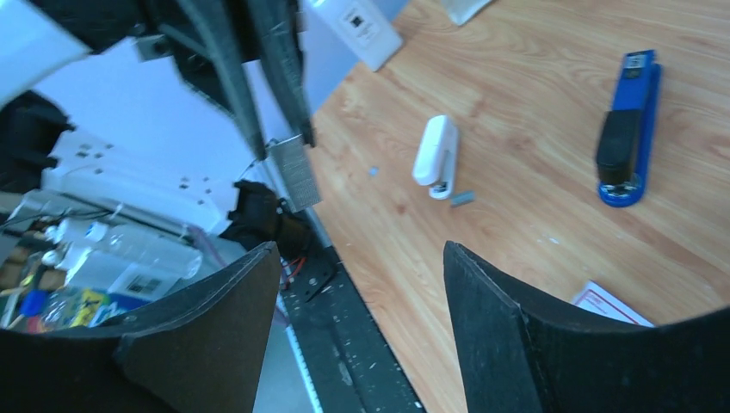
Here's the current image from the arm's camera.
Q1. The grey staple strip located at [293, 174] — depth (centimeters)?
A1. 13.4 cm

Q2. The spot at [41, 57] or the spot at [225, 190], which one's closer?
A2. the spot at [41, 57]

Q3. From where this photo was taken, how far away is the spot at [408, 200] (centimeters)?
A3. 50.3 cm

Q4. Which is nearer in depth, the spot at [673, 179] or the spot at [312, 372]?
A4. the spot at [673, 179]

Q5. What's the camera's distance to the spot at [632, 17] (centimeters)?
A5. 40.4 cm

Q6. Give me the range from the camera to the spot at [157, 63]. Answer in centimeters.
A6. 64.1 cm

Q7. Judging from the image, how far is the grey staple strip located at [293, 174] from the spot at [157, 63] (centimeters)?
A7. 65.1 cm

